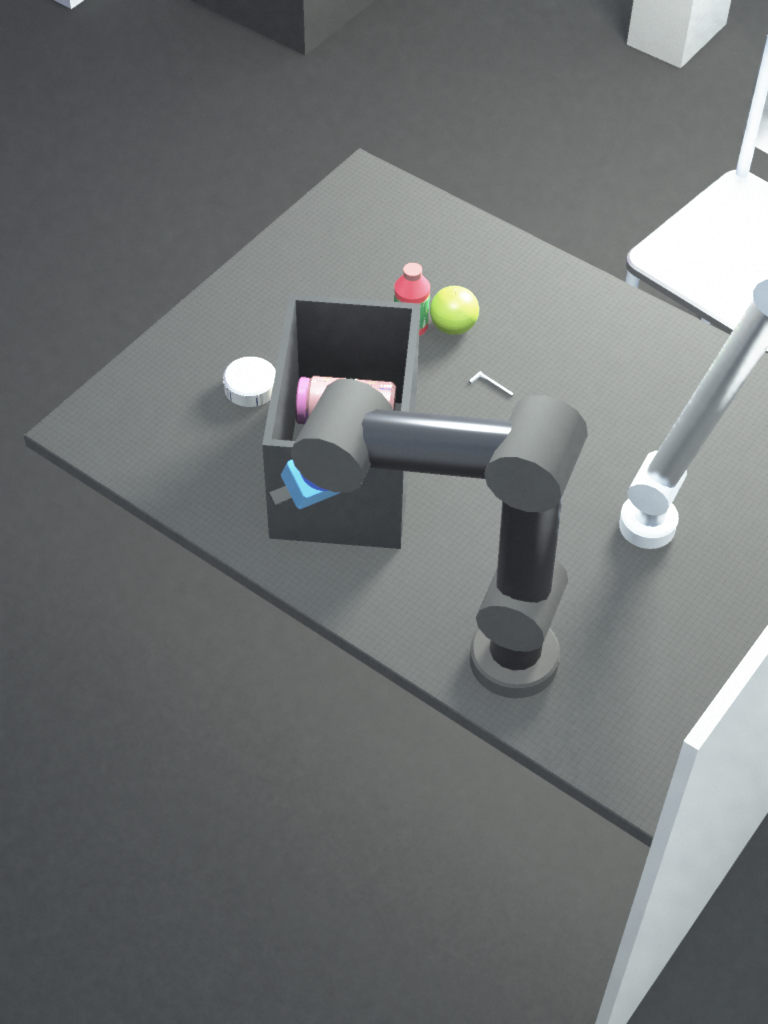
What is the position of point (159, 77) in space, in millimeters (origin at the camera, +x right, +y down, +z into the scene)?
(-621, -1201, 4537)

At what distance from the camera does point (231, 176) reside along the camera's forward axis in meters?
4.290

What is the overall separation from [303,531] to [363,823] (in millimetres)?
903

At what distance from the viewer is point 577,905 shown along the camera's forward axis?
3.057m

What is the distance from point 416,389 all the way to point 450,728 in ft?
3.019

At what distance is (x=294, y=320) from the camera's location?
8.168 ft

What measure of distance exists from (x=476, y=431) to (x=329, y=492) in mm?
272

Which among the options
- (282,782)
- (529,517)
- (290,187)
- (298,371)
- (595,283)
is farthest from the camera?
(290,187)

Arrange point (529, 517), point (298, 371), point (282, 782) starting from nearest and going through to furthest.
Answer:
point (529, 517)
point (298, 371)
point (282, 782)

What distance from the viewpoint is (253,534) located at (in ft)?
8.153

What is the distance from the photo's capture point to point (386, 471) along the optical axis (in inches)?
91.67

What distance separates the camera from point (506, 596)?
2.174m

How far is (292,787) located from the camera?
3.200 metres

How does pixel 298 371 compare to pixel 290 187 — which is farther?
pixel 290 187

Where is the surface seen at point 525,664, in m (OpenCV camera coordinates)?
(0.198, 0.213, 2.291)

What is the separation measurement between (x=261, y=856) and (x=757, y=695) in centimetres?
126.2

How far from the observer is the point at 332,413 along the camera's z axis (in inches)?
78.83

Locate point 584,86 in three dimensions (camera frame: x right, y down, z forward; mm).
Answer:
(554, -1176, 4536)

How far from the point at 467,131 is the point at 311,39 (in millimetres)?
548

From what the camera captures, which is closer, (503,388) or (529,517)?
(529,517)

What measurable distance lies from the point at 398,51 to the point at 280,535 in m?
2.536

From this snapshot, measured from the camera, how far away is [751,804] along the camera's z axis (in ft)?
9.287

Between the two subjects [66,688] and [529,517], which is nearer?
[529,517]
